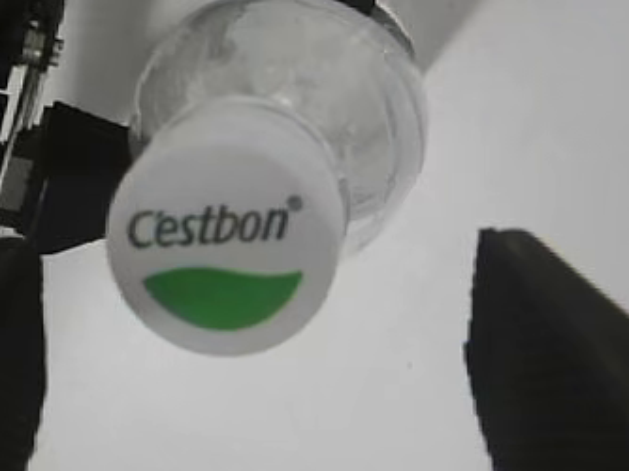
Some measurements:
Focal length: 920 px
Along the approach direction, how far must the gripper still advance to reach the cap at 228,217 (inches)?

Roughly 0.2 in ahead of the tips.

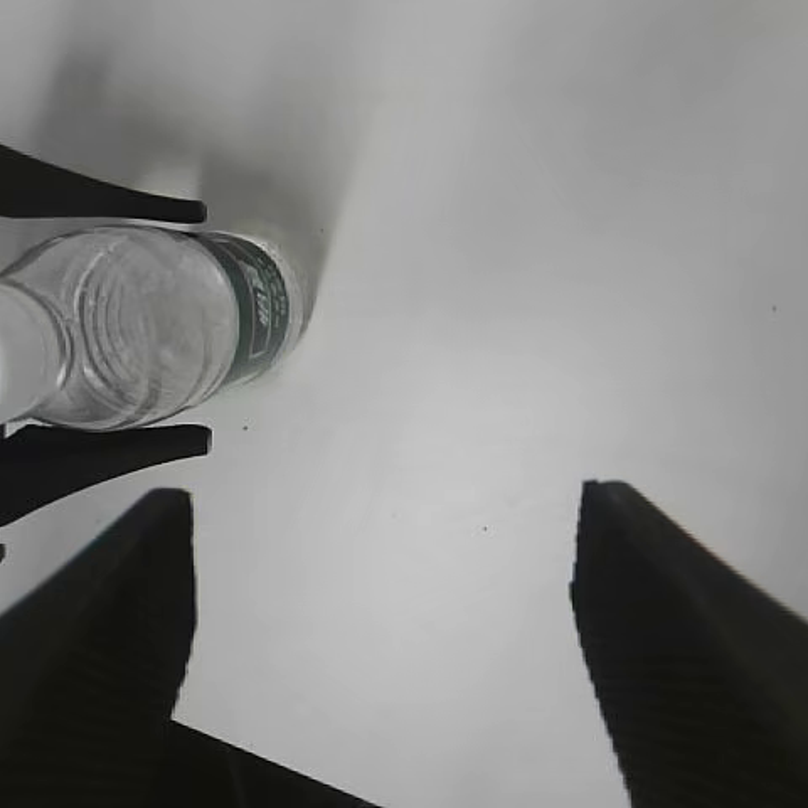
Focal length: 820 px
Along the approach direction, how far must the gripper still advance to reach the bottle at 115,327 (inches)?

Roughly 3.8 in ahead of the tips.

